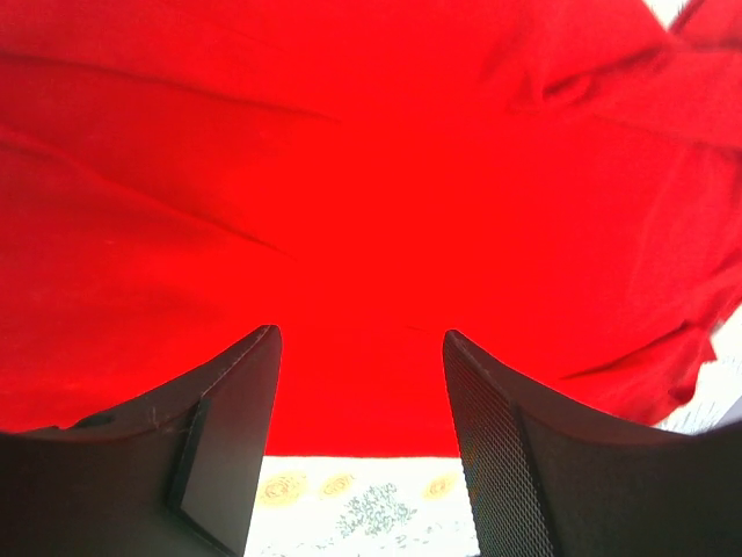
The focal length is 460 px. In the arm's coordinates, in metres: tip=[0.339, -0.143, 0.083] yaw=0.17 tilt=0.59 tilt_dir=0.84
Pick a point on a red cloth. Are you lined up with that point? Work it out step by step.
Red cloth: at (369, 179)
Spot straight below the gripper: (291, 258)
Offset right in the picture ≈ 0.037 m
Offset up in the picture ≈ 0.030 m
Picture right, in the arm's axes = (cos(yaw), sin(yaw)) = (cos(0.17), sin(0.17)) = (0.986, 0.169)
Picture up, in the arm's axes = (-sin(yaw), cos(yaw)) = (-0.169, 0.986)
Move = offset right × picture right + offset up × picture up = 0.037 × (0.986, 0.169) + 0.030 × (-0.169, 0.986) = (0.031, 0.036) m
Target = tip + move = (0.339, -0.143) + (0.031, 0.036) = (0.370, -0.107) m
Distance to move = √(0.031² + 0.036²) = 0.048 m
Lined up (within 0.02 m)? 0.048 ≥ 0.02, so no
